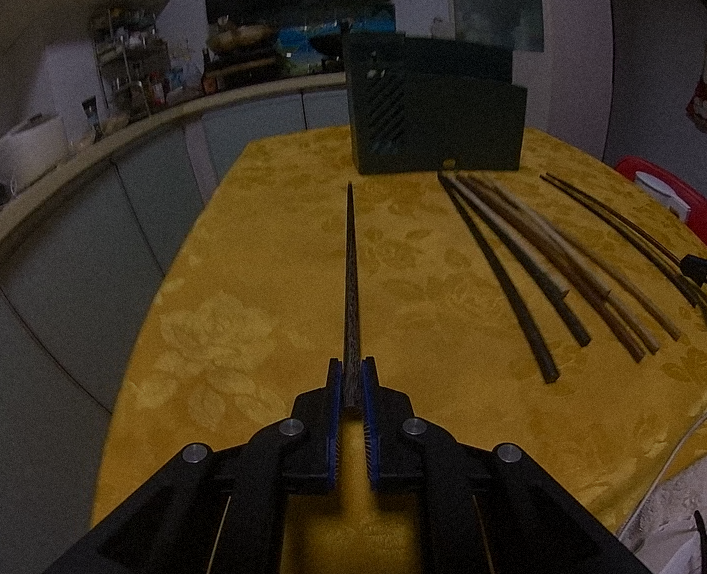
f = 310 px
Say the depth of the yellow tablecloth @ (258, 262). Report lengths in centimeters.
Approximately 21.4cm
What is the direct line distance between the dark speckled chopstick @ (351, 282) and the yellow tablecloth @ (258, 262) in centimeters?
Approximately 7.6cm
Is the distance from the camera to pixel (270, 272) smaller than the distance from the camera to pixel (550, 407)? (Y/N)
N
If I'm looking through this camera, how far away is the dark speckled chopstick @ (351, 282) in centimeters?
Approximately 18.0cm
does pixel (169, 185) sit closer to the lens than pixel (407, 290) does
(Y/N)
N
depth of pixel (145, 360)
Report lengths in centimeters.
Approximately 15.0cm
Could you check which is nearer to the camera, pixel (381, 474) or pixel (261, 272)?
Pixel (381, 474)
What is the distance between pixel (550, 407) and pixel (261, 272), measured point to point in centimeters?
Approximately 19.2cm
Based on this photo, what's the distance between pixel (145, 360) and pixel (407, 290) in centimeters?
Approximately 16.5cm
